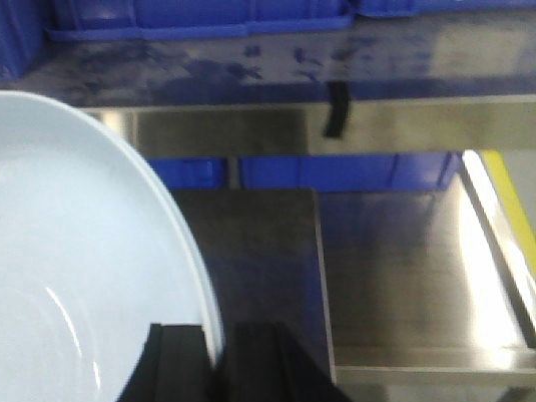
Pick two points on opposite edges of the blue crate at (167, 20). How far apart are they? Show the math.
Real size ≈ 32.1 cm
Edges: (58, 20), (352, 20)
Size in pixels = 352 − 58 = 294 px
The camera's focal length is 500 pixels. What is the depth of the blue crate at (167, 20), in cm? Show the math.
Depth = focal length × real size / size in pixels = 500 × 32.1 / 294 = 54.6 cm
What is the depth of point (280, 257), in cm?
45.4
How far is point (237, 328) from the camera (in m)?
0.11
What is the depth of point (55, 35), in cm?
56.9
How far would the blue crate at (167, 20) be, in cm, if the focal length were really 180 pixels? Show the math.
Depth = focal length × real size / size in pixels = 180 × 32.1 / 294 = 19.7 cm
